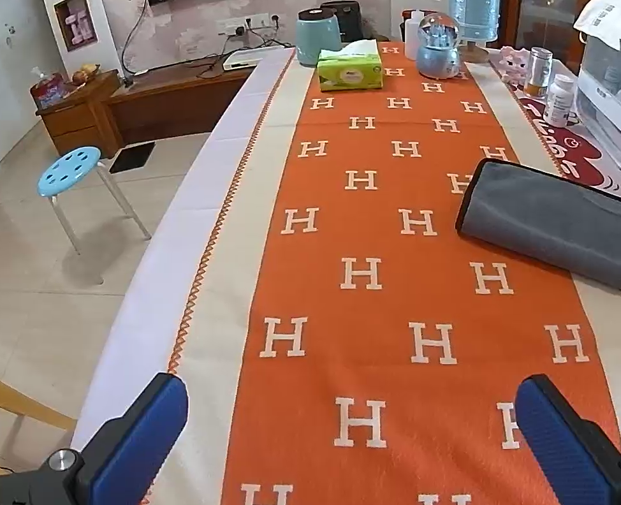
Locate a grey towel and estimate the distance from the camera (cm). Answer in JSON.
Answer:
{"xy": [567, 227], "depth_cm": 42.6}

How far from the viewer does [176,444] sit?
32.1 cm

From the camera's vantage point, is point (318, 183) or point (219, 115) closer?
point (318, 183)

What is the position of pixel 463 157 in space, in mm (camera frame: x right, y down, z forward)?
(237, -151, 570)

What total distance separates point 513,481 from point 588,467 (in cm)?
27.0

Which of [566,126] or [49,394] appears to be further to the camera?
[49,394]

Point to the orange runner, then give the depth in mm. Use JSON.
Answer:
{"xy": [382, 281], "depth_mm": 424}

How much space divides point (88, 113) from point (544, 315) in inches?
101.50

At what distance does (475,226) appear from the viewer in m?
0.435

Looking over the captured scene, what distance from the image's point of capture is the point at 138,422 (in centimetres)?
8.4

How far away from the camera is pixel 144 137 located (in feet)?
7.672

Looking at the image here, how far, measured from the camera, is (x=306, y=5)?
2.002 m

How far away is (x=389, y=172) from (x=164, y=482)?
0.489 m

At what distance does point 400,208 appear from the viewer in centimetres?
50.3

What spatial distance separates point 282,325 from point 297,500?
179 millimetres

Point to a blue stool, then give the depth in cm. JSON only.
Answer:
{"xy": [69, 173], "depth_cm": 131.3}

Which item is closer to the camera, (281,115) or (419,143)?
(419,143)

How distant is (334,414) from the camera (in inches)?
12.95

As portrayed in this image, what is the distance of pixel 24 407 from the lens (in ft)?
2.843

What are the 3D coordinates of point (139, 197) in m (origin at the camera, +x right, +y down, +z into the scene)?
(-0.912, -0.295, 1.931)
